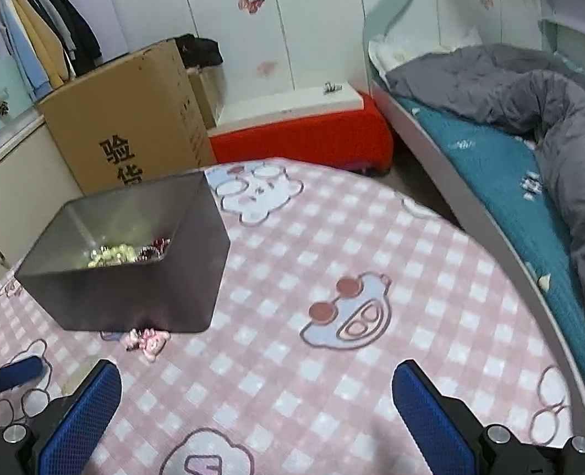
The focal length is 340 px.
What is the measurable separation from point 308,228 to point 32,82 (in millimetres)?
1243

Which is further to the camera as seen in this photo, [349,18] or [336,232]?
[349,18]

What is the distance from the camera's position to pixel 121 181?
1058mm

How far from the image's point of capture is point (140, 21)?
49.69 inches

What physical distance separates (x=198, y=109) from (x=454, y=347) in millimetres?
1252

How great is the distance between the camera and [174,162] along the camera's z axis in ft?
3.45

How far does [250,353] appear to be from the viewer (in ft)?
0.63

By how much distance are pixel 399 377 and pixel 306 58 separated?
1.66 meters

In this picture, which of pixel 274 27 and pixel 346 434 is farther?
pixel 274 27

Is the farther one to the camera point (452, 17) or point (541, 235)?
point (452, 17)

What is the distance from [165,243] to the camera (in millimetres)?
276

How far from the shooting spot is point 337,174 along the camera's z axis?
0.32 m

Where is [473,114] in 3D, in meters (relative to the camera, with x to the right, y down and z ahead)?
(0.603, -0.415, 0.957)

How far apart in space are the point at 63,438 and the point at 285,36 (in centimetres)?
168.3

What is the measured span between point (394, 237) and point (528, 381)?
142 mm

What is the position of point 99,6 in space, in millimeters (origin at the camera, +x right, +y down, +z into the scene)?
(-832, -1103, 1107)

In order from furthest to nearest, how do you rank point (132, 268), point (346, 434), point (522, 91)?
point (522, 91) > point (132, 268) > point (346, 434)

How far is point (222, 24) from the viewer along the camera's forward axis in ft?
4.41

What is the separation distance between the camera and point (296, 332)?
19.9cm

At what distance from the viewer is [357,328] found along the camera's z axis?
0.20 m

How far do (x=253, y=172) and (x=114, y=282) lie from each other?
0.20 m

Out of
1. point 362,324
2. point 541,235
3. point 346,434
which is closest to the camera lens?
point 346,434

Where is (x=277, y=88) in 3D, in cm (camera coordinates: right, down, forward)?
(-5.9, -74.5, 158.0)
